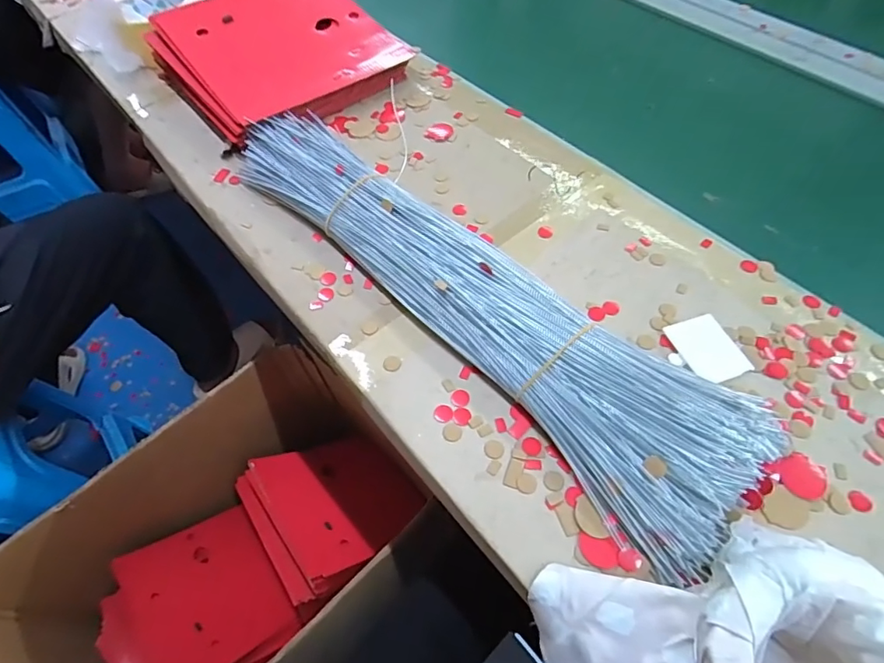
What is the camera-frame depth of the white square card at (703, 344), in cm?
40.7
